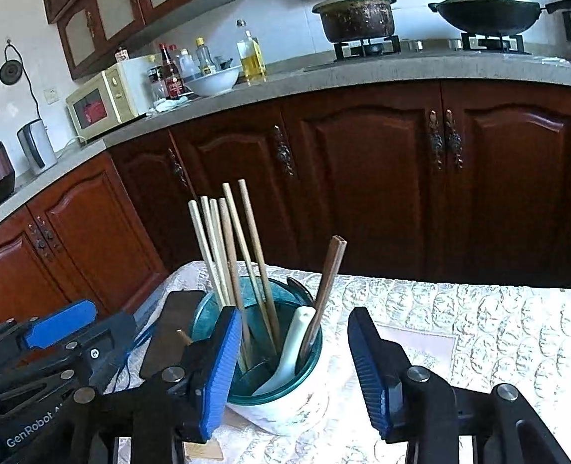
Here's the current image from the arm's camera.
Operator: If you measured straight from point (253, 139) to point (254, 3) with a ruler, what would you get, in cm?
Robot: Around 76.4 cm.
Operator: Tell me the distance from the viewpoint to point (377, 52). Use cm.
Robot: Roughly 78.8 cm from the viewpoint.
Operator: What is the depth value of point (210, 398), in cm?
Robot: Around 7.7 cm.
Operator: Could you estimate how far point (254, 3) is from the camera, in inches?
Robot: It's roughly 41.6 in from the lens.
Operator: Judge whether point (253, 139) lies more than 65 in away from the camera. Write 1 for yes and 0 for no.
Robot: 0
